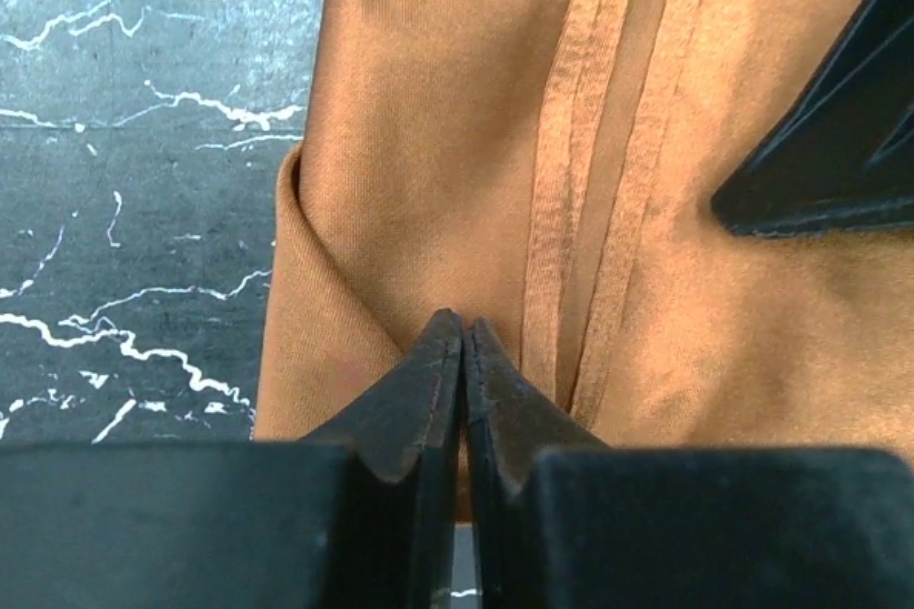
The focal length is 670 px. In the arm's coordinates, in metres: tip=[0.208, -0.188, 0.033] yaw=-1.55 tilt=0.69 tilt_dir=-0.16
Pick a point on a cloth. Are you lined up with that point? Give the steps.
Cloth: at (585, 17)
Where the gripper would land if it went straight down: (448, 297)
Offset right in the picture: about 0.030 m
Offset up in the picture: about 0.068 m
Picture right, in the arm's axes = (cos(yaw), sin(yaw)) = (cos(-1.55), sin(-1.55)) = (0.021, -1.000)
Picture up, in the arm's axes = (-sin(yaw), cos(yaw)) = (1.000, 0.021)
Move = offset right * picture right + offset up * picture up = 0.030 * (0.021, -1.000) + 0.068 * (1.000, 0.021) = (0.069, -0.029) m
Target = tip + move = (0.208, -0.188) + (0.069, -0.029) = (0.277, -0.217) m
Length of the move = sqrt(0.069^2 + (-0.029)^2) = 0.075 m
Lined up (within 0.02 m)? 0.075 >= 0.02, so no
